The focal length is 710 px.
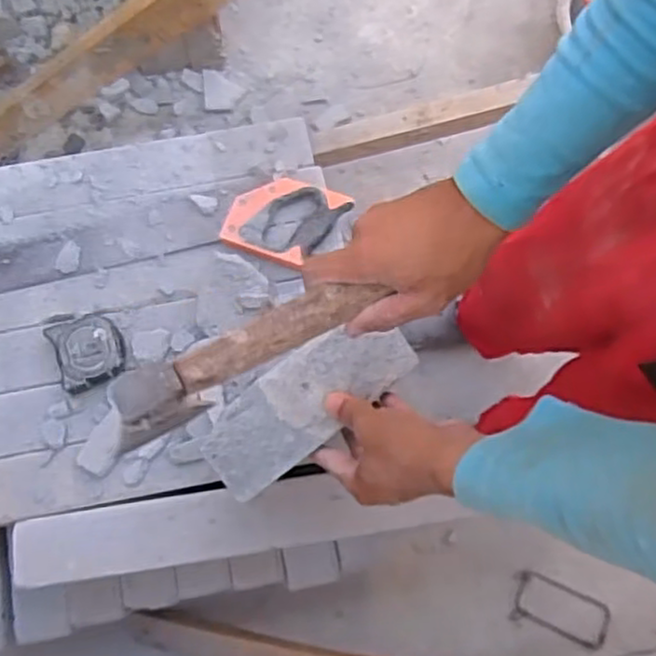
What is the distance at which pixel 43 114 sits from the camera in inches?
37.14

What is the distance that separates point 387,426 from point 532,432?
10.9 centimetres

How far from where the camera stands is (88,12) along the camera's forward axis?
134.7cm

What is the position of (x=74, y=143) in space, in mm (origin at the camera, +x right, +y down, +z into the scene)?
(-483, -351, 1303)

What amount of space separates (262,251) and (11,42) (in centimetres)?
81.9

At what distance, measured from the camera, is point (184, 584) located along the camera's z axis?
3.264 ft

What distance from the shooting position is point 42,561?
795 mm

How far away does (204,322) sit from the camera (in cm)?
83.7

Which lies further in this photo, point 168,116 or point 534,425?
point 168,116

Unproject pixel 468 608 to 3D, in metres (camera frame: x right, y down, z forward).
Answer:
(0.225, 0.451, 1.215)

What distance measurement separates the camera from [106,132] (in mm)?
1305

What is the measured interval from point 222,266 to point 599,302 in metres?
0.43

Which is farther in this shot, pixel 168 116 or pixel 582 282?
pixel 168 116

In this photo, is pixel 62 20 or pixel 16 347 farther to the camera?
pixel 62 20

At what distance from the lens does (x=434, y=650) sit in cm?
118.4

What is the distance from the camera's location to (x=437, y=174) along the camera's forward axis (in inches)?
53.05

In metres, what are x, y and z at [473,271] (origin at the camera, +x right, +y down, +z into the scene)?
(0.094, -0.038, 0.466)

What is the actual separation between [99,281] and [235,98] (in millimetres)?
615

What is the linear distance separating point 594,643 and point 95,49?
3.789 feet

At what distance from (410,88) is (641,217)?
0.93 m

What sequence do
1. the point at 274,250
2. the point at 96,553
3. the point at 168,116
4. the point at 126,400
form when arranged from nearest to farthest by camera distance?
the point at 126,400 < the point at 96,553 < the point at 274,250 < the point at 168,116

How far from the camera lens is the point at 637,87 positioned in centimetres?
39.7

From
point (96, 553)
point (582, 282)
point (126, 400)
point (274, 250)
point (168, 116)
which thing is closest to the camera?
point (126, 400)
